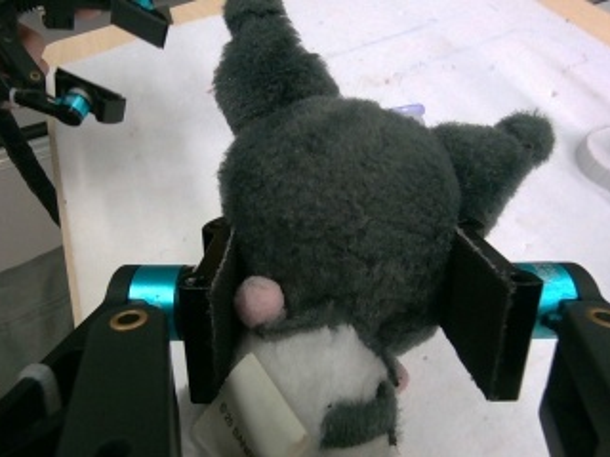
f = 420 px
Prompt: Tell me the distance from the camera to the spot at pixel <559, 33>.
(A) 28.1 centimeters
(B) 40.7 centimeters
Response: B

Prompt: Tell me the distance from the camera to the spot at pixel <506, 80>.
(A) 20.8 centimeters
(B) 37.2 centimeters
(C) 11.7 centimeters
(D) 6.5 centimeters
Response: B

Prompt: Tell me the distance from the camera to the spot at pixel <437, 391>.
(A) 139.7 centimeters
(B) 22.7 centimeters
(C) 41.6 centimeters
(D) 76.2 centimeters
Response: B

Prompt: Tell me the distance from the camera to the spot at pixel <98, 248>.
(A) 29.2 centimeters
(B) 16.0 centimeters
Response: A

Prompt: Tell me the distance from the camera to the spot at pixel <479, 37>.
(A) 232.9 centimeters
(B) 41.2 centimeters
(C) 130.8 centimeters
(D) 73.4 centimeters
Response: B

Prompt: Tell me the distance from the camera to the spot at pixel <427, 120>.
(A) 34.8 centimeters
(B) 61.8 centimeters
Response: A

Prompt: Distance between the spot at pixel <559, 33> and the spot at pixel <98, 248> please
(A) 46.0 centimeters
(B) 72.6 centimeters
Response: A

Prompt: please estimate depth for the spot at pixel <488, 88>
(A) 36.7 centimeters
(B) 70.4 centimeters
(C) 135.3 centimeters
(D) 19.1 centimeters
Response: A

